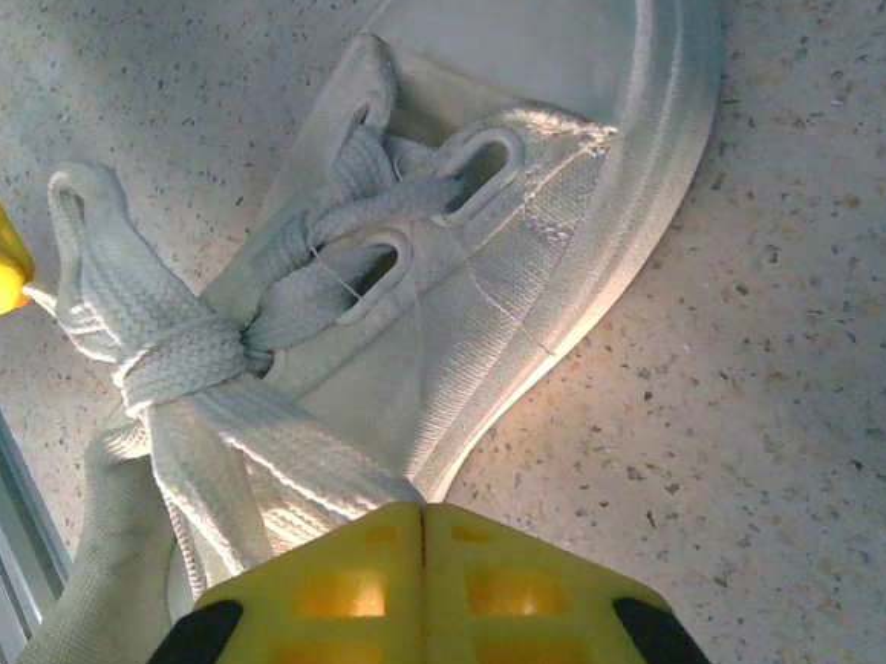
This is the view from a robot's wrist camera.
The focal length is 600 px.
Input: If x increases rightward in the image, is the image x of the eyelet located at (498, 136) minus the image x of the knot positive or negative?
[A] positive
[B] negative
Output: A
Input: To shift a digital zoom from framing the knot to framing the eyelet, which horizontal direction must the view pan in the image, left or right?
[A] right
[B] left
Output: A
